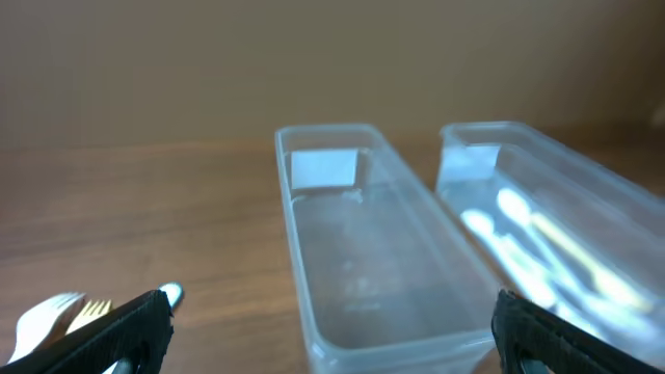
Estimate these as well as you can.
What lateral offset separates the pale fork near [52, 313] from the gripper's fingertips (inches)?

Left by 9.3in.

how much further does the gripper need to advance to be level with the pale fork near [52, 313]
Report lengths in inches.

5.3in.

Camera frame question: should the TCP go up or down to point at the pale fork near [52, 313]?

Down.

